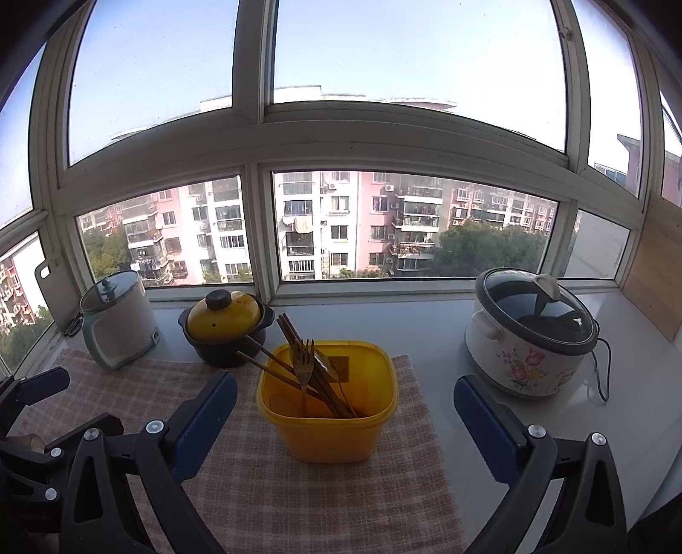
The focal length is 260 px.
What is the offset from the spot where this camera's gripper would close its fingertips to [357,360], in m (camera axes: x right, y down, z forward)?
(0.017, 0.045, 0.197)

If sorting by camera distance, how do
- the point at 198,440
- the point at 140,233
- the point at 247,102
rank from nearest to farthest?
the point at 198,440
the point at 247,102
the point at 140,233

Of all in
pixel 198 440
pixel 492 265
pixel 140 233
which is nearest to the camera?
pixel 198 440

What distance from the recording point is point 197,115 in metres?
0.38

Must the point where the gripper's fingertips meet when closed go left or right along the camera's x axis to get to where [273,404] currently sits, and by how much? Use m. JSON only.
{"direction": "left", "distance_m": 0.078}

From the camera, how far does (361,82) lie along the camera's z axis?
42.3 centimetres

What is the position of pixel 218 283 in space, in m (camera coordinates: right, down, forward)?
(-0.340, -0.036, 0.655)

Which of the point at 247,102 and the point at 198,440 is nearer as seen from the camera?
the point at 198,440

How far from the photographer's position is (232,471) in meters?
0.28

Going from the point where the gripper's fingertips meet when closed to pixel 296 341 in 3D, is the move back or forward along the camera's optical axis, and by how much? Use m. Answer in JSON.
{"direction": "forward", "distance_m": 0.169}

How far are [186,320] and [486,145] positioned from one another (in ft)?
2.36

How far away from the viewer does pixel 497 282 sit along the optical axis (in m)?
0.44

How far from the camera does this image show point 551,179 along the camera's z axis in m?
0.48

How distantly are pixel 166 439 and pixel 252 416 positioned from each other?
34.4 cm

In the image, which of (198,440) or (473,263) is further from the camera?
(473,263)

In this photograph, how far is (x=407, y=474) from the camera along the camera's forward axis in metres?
0.28

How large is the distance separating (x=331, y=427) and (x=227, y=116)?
1.799 feet

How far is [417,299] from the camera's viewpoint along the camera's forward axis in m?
0.66

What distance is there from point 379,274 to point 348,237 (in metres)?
0.13

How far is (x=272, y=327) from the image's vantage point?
553 mm

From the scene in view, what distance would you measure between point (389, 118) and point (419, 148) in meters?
0.09

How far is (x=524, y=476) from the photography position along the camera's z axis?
0.05 meters

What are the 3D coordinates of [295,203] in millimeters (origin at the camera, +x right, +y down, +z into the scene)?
(-108, -210, 560)

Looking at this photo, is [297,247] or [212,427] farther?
[297,247]

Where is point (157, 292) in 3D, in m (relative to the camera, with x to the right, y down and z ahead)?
(-0.544, -0.013, 0.626)

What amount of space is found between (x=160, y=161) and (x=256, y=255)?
32.3 cm

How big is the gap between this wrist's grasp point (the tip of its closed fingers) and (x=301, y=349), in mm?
176
